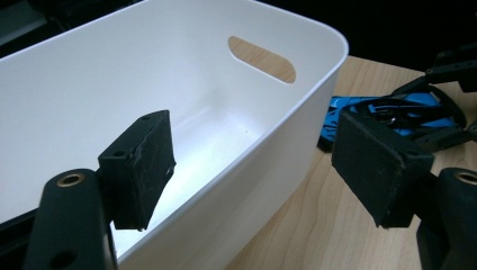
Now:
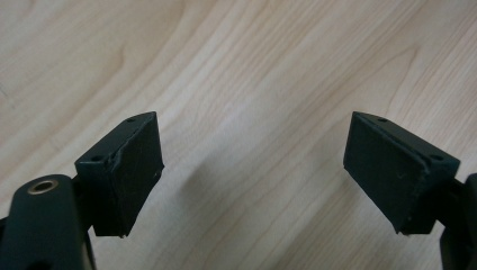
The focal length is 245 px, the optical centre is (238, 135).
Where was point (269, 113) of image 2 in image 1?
out of view
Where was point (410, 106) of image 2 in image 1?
out of view
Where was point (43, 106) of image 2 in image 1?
out of view
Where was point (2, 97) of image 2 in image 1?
out of view
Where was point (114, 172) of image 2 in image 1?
on the gripper
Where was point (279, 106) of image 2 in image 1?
out of view
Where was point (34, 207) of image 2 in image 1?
on the gripper
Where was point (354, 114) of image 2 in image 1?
on the gripper
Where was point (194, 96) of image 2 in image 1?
out of view
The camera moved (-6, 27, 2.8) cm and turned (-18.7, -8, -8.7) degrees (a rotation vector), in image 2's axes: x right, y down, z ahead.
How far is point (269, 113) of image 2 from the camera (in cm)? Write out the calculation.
In image 1: out of view, so can't triangulate
Estimated depth ≈ 12.9 cm
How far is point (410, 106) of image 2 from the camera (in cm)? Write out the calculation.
In image 1: out of view, so can't triangulate
Estimated depth ≈ 12.2 cm
